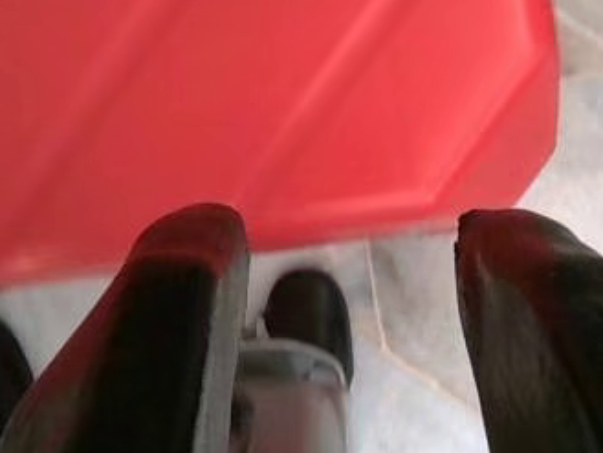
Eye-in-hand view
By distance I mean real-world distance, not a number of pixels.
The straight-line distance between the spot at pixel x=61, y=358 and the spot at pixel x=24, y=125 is 5.0 inches.
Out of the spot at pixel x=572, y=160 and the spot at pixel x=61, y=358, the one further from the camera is the spot at pixel x=572, y=160.
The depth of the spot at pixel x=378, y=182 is 6.6 inches.
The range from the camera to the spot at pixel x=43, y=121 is 7.0 inches.
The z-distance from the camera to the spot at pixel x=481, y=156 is 6.6 inches.
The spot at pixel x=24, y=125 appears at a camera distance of 7.1 inches.
